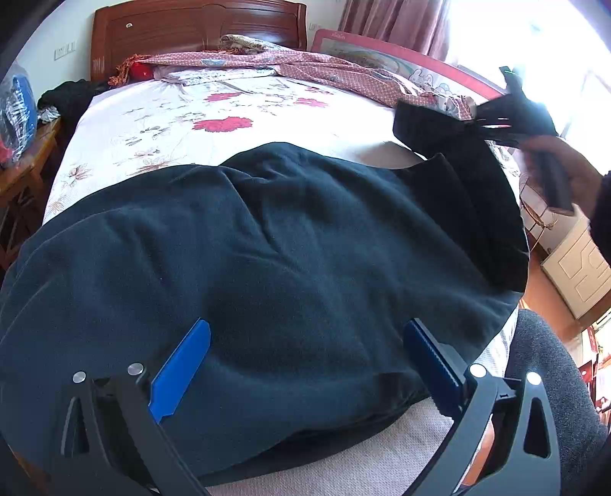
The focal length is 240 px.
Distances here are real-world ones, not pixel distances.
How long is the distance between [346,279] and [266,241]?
6.3cm

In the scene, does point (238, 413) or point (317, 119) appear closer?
point (238, 413)

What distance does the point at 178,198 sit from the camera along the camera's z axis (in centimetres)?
17.2

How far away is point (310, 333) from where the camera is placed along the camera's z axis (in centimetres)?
13.3

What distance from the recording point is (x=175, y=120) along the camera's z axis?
36.6cm

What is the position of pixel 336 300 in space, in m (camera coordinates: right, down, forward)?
(0.022, 0.029, 0.153)

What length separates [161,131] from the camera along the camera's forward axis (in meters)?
0.327

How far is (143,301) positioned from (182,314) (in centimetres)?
2.7

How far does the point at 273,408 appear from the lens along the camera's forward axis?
102 millimetres

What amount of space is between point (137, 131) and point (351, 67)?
92.3 centimetres

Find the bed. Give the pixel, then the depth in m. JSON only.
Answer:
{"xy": [237, 111], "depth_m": 0.427}

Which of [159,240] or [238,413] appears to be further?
[159,240]

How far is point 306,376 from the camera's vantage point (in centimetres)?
12.0

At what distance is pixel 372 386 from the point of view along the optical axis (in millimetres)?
120

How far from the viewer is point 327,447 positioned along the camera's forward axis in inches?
4.18

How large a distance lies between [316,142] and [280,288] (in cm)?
31.6

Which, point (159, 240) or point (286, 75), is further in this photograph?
point (286, 75)

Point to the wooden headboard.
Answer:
[191,29]

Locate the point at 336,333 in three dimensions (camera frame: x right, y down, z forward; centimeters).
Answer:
(2.0, 4.7, 13.8)

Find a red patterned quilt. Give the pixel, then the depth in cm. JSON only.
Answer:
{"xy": [324, 65], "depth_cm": 80.9}
